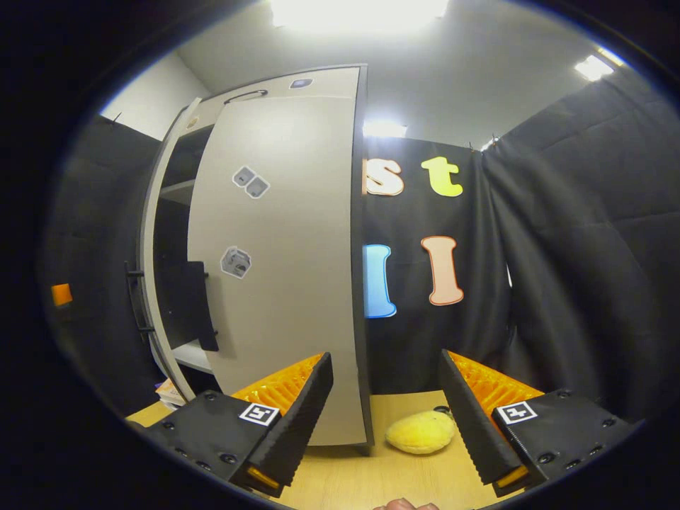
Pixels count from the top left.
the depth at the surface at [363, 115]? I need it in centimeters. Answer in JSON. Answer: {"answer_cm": 32.3}
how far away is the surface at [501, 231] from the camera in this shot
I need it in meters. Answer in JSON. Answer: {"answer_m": 0.842}
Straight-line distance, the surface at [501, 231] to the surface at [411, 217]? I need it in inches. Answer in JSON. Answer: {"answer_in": 17.8}
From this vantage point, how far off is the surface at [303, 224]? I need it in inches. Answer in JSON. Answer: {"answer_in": 12.7}
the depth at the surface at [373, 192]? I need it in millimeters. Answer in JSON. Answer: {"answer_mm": 911}
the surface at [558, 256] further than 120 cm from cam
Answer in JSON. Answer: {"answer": false}
